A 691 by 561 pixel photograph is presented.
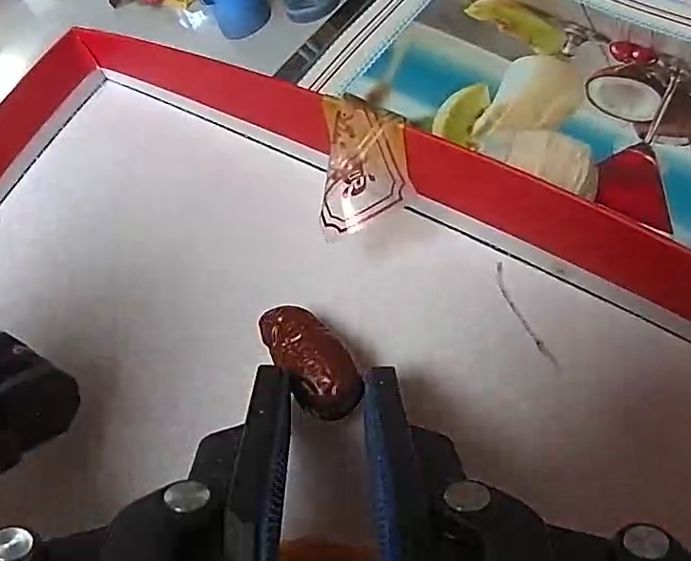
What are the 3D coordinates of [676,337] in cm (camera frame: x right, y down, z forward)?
(7.5, 1.4, 11.8)

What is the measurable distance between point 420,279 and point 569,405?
4.7cm

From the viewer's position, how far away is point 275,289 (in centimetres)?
15.3

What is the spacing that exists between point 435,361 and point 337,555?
0.168ft

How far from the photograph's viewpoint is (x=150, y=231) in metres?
0.175

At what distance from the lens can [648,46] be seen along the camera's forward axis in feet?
0.559

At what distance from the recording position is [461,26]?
0.618 ft

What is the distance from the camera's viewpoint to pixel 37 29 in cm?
217.3

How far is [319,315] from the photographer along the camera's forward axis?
0.147 m

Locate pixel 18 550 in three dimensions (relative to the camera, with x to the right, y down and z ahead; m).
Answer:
(-0.044, 0.038, 0.065)

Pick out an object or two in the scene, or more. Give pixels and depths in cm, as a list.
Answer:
- reddish-brown date (310, 361): 12.7 cm

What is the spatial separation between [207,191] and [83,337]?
5.9 cm

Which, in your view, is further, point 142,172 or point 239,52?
point 239,52

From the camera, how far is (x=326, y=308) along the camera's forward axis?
147 millimetres

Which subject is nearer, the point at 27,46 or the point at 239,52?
the point at 239,52

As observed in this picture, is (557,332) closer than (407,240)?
Yes

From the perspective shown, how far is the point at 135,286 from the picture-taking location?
16.6 centimetres

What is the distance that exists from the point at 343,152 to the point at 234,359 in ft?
0.192
